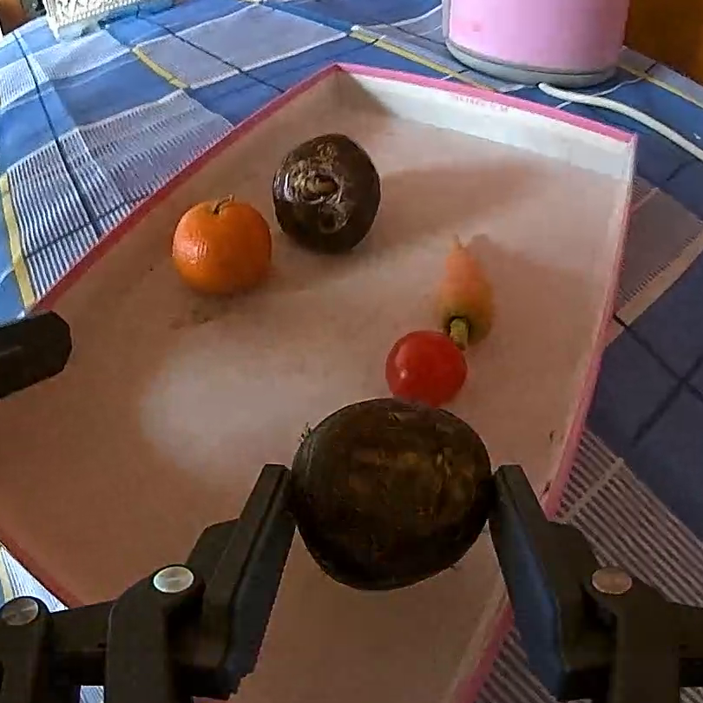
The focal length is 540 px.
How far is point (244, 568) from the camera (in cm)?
8.0
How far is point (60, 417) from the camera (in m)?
0.173
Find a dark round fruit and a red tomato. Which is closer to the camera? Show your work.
Dark round fruit: pixel (390, 479), depth ≈ 10.3 cm
Red tomato: pixel (424, 370), depth ≈ 16.5 cm
Depths: 10.3 < 16.5
Closer: dark round fruit
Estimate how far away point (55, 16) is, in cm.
47.4
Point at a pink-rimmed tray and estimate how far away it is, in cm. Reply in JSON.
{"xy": [101, 471], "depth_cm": 16.1}
